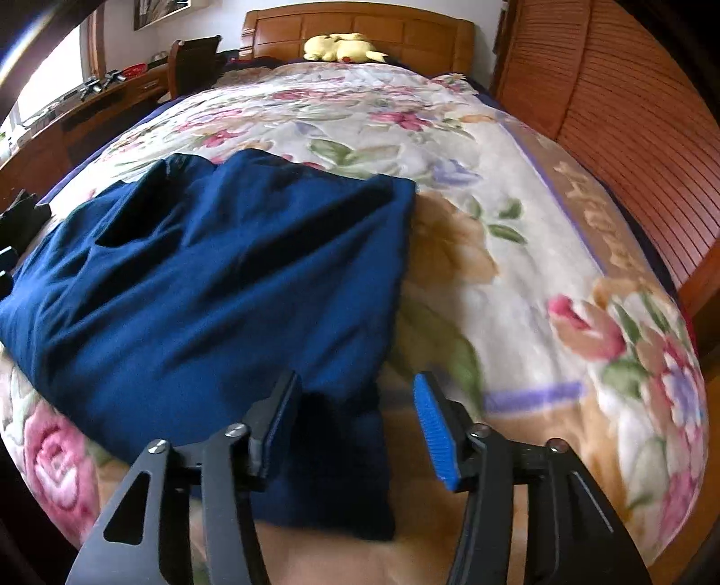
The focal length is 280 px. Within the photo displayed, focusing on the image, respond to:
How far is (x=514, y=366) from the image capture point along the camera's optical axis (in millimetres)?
192

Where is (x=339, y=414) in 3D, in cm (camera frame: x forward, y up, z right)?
(13.9, -5.7, -1.0)

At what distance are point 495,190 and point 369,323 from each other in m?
0.301

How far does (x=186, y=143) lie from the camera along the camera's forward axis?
17.78 inches

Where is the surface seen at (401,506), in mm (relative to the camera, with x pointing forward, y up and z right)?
(136, -121, 26)

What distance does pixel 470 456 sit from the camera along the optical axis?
0.217 ft

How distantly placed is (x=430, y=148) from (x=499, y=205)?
20.1 centimetres

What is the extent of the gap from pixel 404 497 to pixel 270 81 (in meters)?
1.462

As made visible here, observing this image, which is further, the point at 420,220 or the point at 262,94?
the point at 262,94

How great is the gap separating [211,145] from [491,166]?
20.73 inches

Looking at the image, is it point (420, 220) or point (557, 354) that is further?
point (420, 220)

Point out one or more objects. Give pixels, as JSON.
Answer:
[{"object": "chair", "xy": [194, 59]}]

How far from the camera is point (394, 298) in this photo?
185 millimetres

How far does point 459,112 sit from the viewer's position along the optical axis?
0.516 m

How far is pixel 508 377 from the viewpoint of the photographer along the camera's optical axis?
0.612ft

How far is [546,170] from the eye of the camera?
35.7 cm

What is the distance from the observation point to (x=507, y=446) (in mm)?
63

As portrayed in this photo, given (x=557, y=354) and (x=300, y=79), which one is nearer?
(x=557, y=354)
